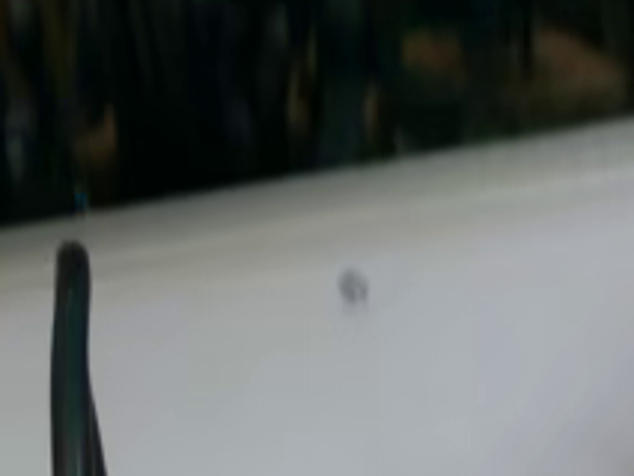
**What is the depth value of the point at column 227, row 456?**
Roughly 65.1 centimeters.

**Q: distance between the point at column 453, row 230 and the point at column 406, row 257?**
Roughly 3.1 centimeters.

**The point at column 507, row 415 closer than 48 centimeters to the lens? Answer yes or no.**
No.

